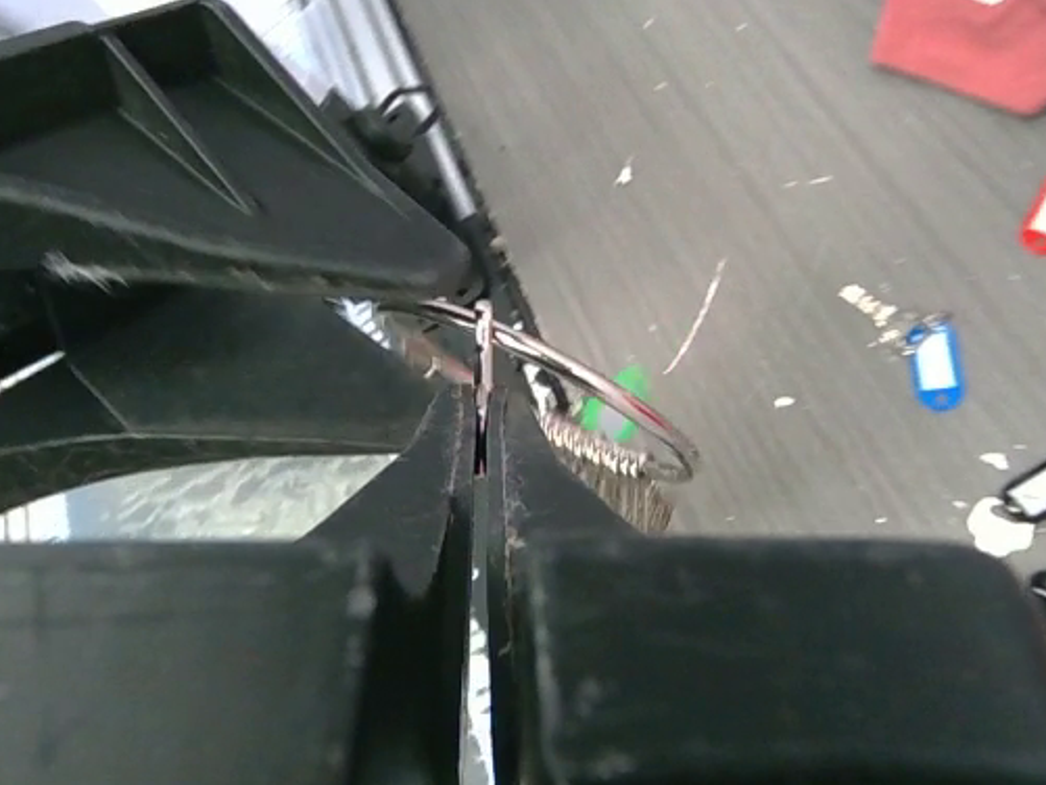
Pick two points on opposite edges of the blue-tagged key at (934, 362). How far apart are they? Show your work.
Physical size: about 4.4 cm
Edges: (930, 327), (941, 409)
Size in the image = sqrt((941 - 930)^2 + (409 - 327)^2) = 83 px
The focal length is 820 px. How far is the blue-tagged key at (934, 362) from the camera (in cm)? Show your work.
Distance = focal length * physical size / size in the image = 820 * 4.4 / 83 = 43.5 cm
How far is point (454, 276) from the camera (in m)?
0.139
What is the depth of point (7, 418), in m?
0.168
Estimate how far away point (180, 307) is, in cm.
19.2
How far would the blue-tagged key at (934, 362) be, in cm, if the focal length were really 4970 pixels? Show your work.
Distance = focal length * physical size / size in the image = 4970 * 4.4 / 83 = 263.5 cm
